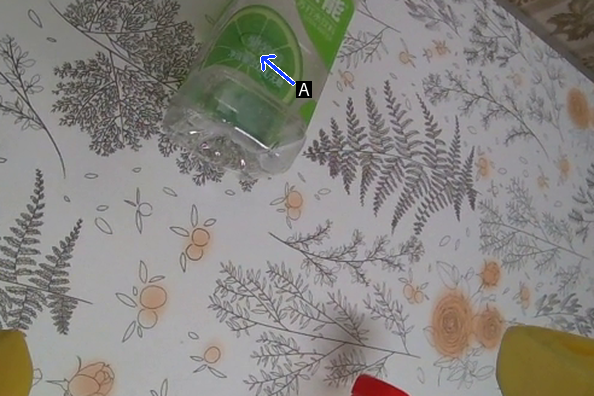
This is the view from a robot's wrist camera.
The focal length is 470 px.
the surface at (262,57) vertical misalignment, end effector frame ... up 0.03 m
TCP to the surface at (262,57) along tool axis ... 0.13 m
